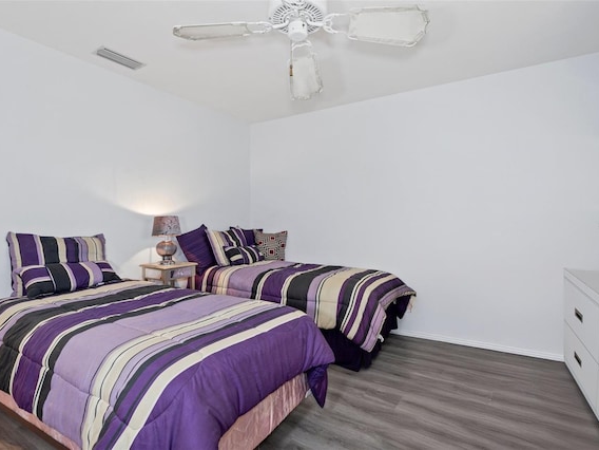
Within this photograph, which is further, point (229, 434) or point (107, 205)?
point (107, 205)

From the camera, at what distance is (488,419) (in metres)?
2.05

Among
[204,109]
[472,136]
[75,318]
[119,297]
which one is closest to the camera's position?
[75,318]

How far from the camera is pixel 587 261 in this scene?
2.81 metres

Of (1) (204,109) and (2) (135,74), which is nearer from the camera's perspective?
(2) (135,74)

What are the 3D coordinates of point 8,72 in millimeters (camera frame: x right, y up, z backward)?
(-2071, 1087, -2426)

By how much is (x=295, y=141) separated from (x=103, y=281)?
2.74 meters

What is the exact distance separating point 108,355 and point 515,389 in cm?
259

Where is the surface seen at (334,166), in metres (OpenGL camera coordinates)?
(0.42, 0.69, -4.04)

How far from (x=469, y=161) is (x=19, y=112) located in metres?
3.75

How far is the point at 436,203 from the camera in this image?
3424 mm

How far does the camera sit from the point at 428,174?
3471mm

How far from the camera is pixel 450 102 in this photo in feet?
11.0

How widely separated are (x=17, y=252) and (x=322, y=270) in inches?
95.8

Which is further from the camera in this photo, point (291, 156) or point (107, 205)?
point (291, 156)

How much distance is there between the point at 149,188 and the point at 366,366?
262cm

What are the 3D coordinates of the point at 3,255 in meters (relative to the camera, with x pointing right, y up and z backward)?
(-2.08, -0.21, -2.39)

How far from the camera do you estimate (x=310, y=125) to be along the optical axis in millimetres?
4235

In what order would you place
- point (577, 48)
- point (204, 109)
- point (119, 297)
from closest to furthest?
point (119, 297) → point (577, 48) → point (204, 109)

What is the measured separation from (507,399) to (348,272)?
1.57 m

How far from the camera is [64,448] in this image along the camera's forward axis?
146cm

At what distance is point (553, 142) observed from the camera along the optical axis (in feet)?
9.58

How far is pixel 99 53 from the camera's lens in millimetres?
2724
